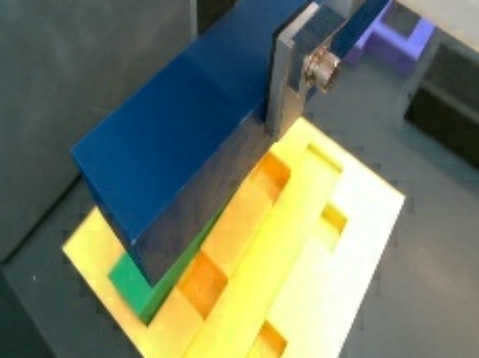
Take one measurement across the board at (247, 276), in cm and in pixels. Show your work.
Physical span ≈ 24.9 cm
Endpoints: (142, 357), (378, 177)
Apparent span = √((378 - 142)² + (357 - 177)²) = 297 px
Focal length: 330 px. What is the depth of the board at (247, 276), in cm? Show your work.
Depth = focal length × physical span / apparent span = 330 × 24.9 / 297 = 27.7 cm
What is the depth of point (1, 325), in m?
0.283
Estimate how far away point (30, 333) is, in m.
0.307
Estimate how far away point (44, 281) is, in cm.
34.1
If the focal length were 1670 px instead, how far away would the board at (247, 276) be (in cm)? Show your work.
Depth = focal length × physical span / apparent span = 1670 × 24.9 / 297 = 140.0 cm
